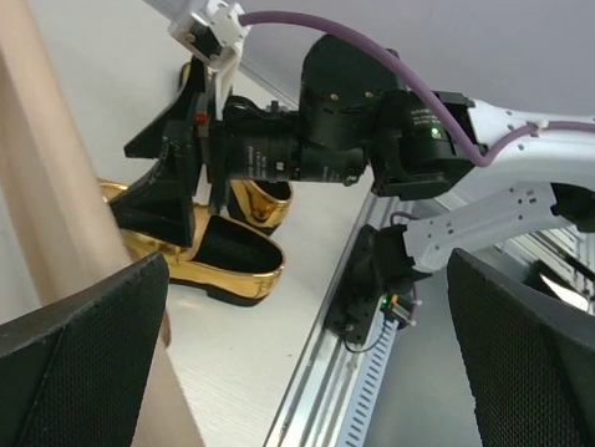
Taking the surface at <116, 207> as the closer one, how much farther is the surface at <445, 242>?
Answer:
23.8 cm
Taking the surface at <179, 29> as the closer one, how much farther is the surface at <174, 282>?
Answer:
32.9 cm
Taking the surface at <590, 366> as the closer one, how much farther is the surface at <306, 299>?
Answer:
65.3 cm
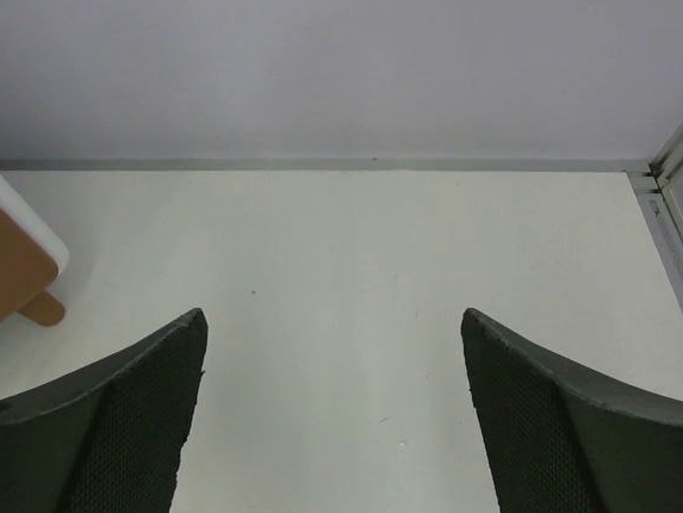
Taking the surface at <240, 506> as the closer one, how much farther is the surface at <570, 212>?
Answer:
17.1 cm
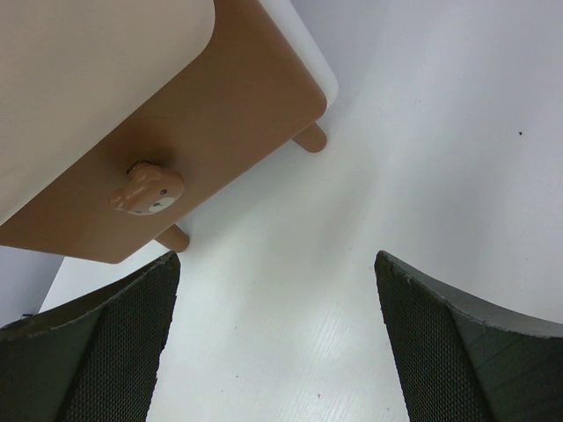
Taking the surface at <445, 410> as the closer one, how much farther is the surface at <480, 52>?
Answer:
26.8 cm
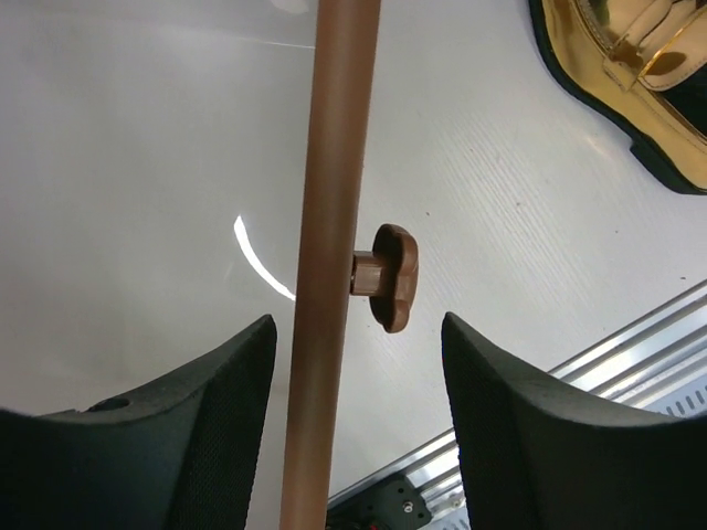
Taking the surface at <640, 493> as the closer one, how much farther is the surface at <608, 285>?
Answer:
37.2 cm
